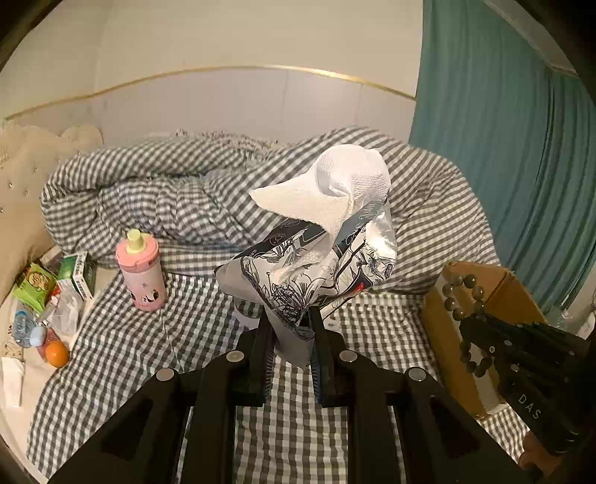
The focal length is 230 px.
| extra camera distance the pink bottle at (x=142, y=272) compared to the spot at (x=310, y=345) | 23.9 cm |
| farther from viewpoint the white tissue at (x=335, y=194) vs the box at (x=443, y=343) | the box |
| the soft tissue pack at (x=317, y=272) range from camera | 9.1 cm |
| further back: the spot at (x=327, y=180) or the spot at (x=196, y=222) | the spot at (x=196, y=222) |
| camera range gap the spot at (x=371, y=240) over the spot at (x=327, y=242) | 4.1 cm |
| the spot at (x=303, y=263) range from camera | 9.1 cm |
